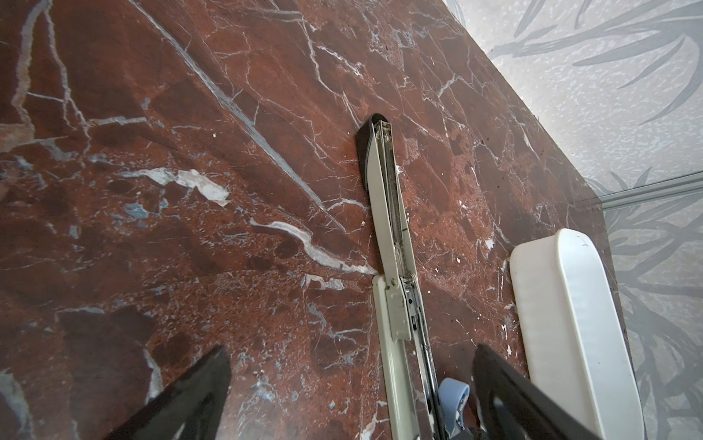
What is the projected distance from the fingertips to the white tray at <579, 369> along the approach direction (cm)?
9.6 centimetres.
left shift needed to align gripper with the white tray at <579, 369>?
Nope.
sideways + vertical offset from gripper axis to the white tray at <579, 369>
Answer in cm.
Right by 23.7 centimetres; down by 15.3 centimetres.
